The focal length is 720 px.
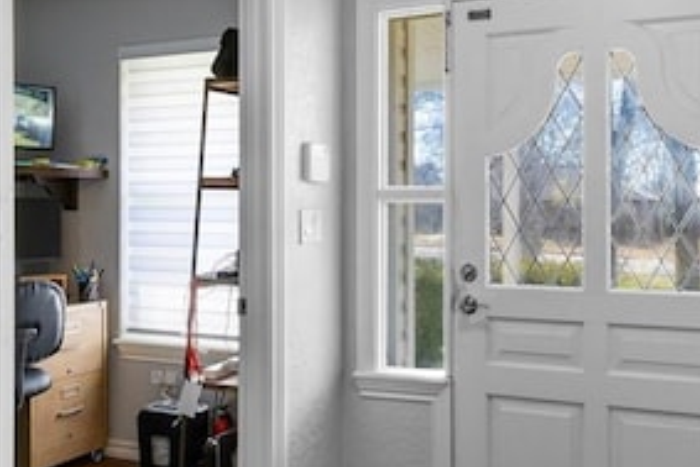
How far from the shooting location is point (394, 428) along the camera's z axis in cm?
281

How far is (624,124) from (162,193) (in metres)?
2.52

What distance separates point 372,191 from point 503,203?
1.76 feet

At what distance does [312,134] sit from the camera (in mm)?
2717

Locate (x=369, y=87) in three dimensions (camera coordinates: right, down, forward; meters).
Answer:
(0.10, -0.57, 2.83)

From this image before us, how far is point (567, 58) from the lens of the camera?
2.43 meters

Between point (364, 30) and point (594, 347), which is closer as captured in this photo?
point (594, 347)

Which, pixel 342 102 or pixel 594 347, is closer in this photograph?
pixel 594 347

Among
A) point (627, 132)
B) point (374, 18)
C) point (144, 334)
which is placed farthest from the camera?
point (144, 334)

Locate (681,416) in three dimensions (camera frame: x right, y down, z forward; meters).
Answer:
(1.11, 0.62, 2.25)

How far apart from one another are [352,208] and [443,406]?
836mm

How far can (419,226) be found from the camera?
9.22 ft

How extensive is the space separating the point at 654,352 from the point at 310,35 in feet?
5.43

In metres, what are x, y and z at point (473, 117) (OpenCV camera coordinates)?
(0.46, -0.43, 2.60)

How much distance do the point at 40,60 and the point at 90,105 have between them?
412mm

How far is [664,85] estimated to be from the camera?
7.36 feet

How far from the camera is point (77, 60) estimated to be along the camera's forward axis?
13.8ft

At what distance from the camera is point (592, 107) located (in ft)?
7.78

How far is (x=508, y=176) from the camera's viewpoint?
2.56 m

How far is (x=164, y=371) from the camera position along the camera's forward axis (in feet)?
13.1

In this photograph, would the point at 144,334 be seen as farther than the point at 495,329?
Yes

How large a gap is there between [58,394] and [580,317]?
2.64m

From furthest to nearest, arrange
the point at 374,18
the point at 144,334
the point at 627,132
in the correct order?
the point at 144,334 → the point at 374,18 → the point at 627,132
